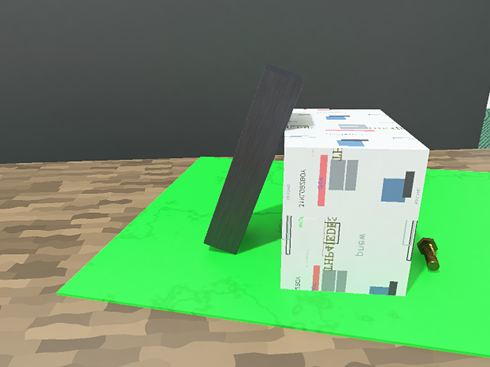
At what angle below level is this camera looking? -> 21°.
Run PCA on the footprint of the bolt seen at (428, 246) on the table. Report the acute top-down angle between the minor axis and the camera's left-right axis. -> 16°.
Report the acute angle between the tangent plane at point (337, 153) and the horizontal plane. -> 90°.
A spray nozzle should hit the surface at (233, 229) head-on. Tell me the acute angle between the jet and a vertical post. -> 90°.
